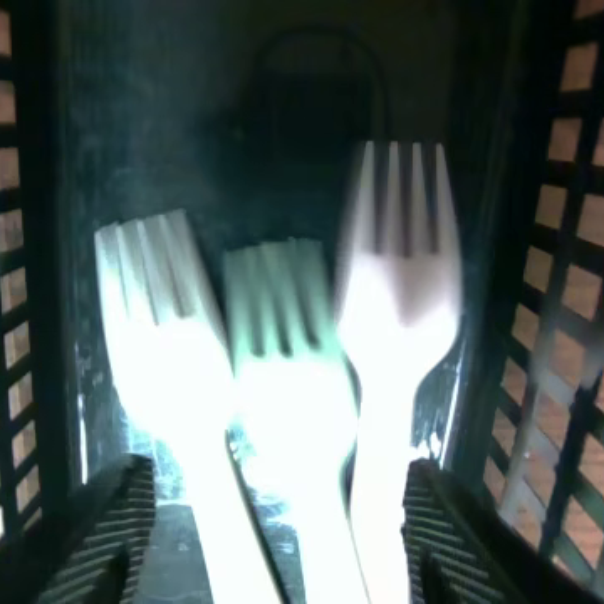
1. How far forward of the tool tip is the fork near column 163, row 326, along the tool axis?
2.5 centimetres.
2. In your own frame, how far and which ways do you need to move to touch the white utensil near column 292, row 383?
Right 0.3 centimetres, up 1.1 centimetres, forward 2.0 centimetres.
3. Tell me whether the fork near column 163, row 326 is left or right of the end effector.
Left.
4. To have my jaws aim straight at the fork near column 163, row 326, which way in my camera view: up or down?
Up.
